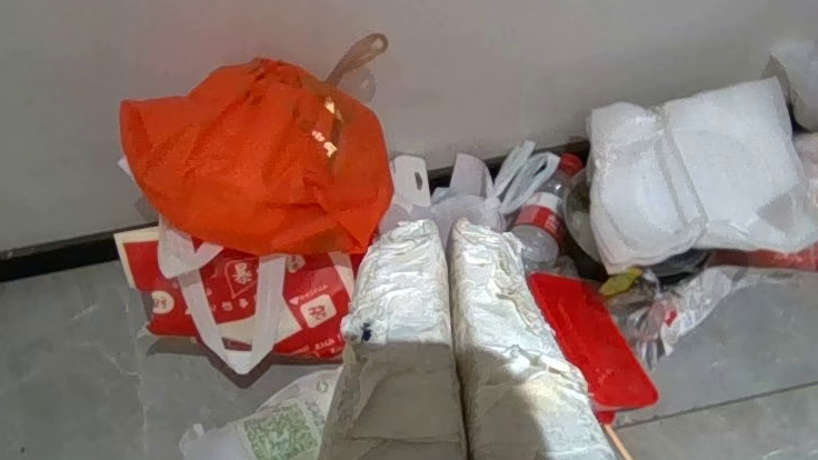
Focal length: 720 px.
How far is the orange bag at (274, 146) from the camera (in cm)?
64.8
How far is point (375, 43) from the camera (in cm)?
69.7
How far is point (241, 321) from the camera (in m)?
0.68
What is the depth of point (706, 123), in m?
0.80
